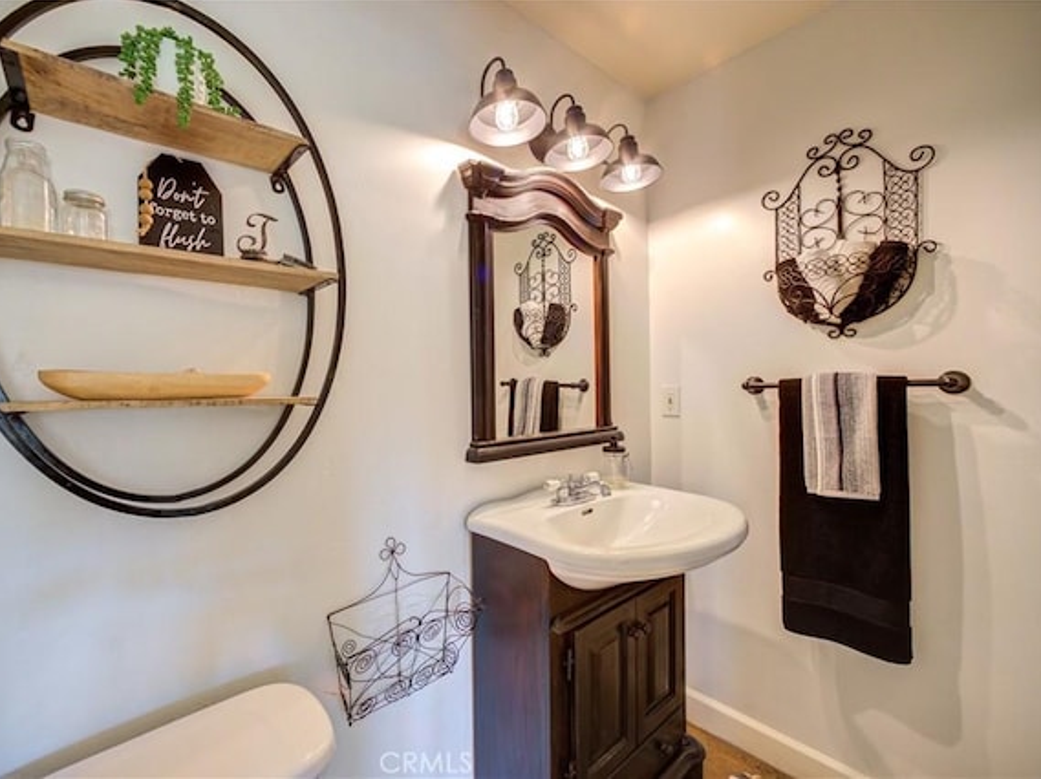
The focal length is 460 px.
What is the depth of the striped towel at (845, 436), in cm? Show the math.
Endpoints: (839, 372), (842, 498)
Physical size ~ 36.9 cm
Size in pixels = sqrt((842 - 839)**2 + (498 - 372)**2) = 126 px
Depth = focal length * physical size / size in pixels = 460 * 36.9 / 126 = 134.7 cm
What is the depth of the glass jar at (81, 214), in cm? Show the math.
Endpoints: (84, 189), (84, 237)
Physical size ~ 8.0 cm
Size in pixels = 237 - 189 = 48 px
Depth = focal length * physical size / size in pixels = 460 * 8.0 / 48 = 76.7 cm
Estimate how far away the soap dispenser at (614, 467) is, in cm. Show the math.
Endpoints: (614, 441), (618, 488)
Physical size ~ 16.5 cm
Size in pixels = sqrt((618 - 614)**2 + (488 - 441)**2) = 47 px
Depth = focal length * physical size / size in pixels = 460 * 16.5 / 47 = 161.5 cm
